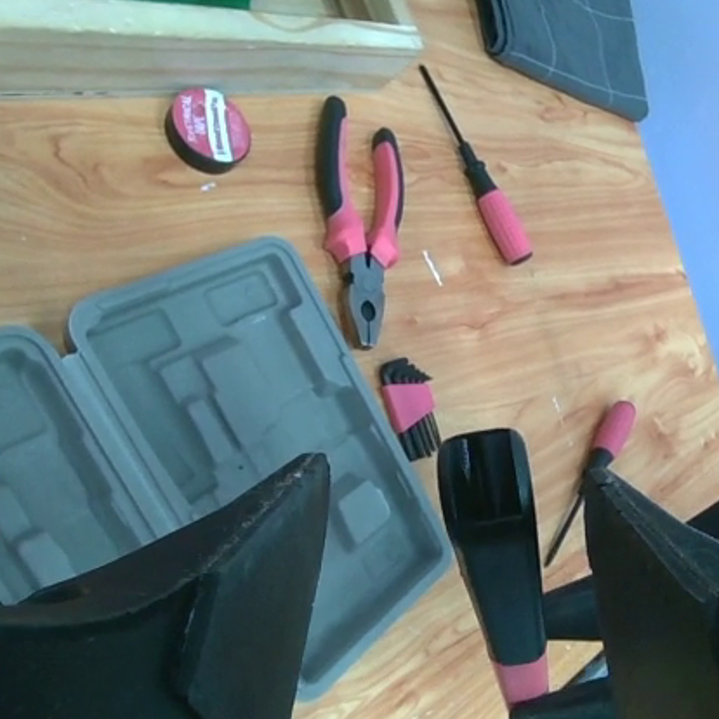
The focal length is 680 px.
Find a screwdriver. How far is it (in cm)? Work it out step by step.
Pixel: (506, 230)
Edge pixels: (424, 67), (521, 261)
Apparent size = √((521 - 424)² + (261 - 67)²) = 217 px
True size ≈ 16.0 cm
Distance from the camera = focal length × true size / apparent size = 680 × 16.0 / 217 = 50.1 cm
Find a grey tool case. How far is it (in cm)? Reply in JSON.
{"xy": [42, 462], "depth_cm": 26.6}
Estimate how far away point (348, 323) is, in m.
0.395
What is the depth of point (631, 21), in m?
0.716
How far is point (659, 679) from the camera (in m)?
0.087
